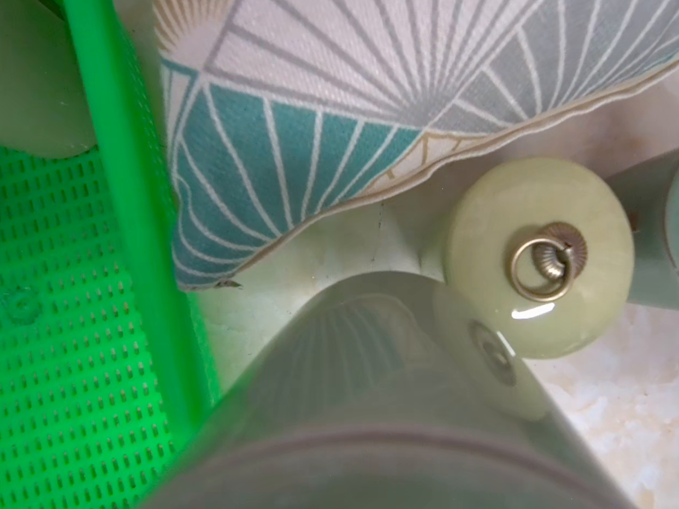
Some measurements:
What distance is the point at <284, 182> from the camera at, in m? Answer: 0.123 m.
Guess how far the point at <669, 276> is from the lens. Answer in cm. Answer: 14.6 cm.
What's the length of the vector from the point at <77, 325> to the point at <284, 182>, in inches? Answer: 7.4 in.
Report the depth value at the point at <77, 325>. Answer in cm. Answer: 23.8 cm.
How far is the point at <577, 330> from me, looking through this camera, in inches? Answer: 5.4 in.
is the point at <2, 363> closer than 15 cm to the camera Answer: Nope.
